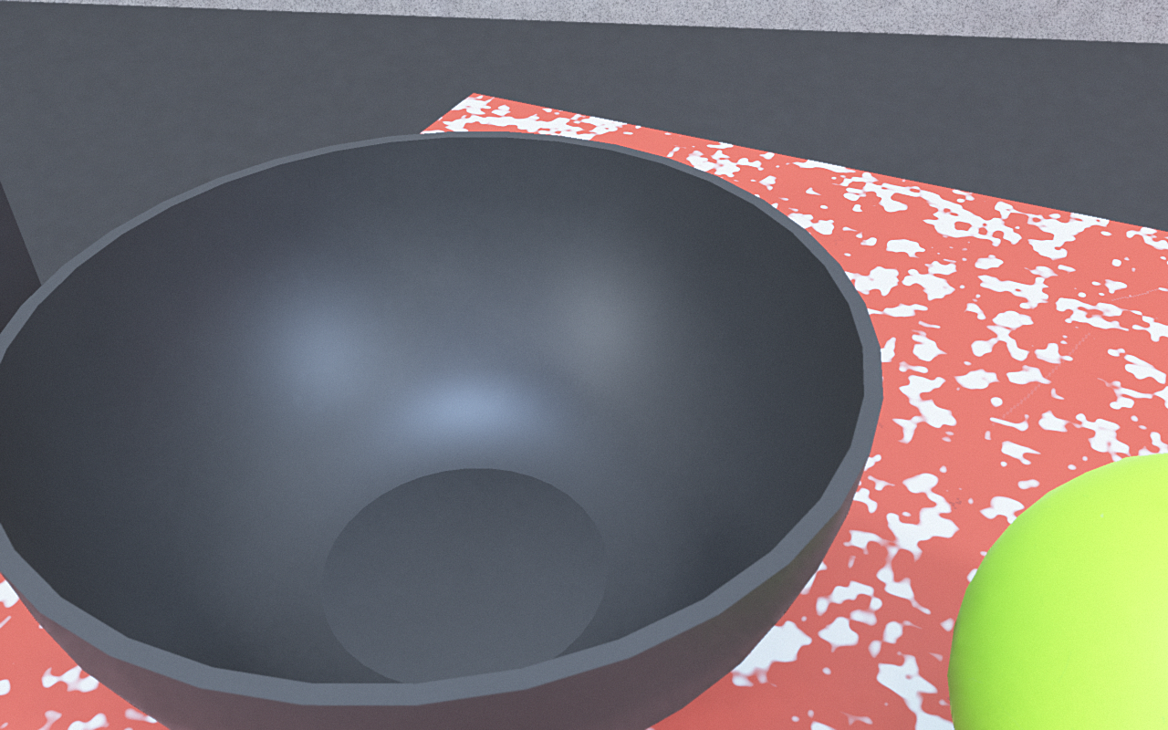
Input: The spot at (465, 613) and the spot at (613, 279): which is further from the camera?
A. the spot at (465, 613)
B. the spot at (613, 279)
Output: B.
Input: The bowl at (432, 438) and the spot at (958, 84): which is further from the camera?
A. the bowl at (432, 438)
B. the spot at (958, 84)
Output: B.
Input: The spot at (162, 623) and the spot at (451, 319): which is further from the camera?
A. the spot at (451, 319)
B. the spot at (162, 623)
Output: A.
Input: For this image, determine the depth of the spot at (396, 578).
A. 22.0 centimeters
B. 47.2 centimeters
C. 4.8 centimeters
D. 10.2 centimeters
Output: A.
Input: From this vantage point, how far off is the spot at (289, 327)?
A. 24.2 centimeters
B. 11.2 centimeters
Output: A.
